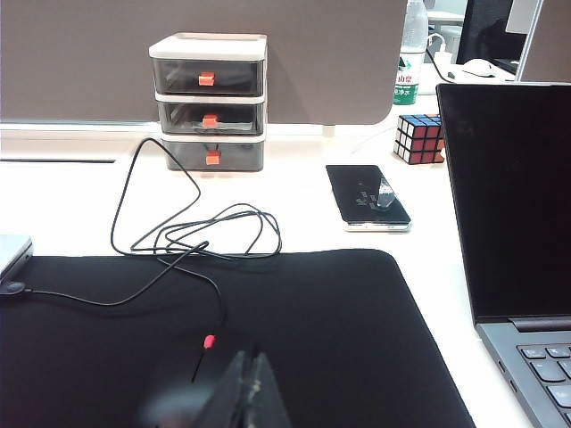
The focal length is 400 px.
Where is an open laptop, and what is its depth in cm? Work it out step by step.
Pixel: (508, 197)
Edges: (503, 83), (503, 375)
Size in the image = 375 - 83 = 292 px
Actual size ≈ 23.1 cm
Distance from the camera = focal length * actual size / size in the image = 400 * 23.1 / 292 = 31.6 cm
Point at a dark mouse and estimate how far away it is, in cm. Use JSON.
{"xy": [182, 383], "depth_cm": 25.5}
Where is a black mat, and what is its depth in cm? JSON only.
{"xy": [268, 329], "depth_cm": 29.9}
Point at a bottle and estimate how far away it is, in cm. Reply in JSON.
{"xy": [409, 53], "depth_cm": 73.2}
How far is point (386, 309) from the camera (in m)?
0.322
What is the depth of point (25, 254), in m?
0.357
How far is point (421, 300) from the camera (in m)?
0.340
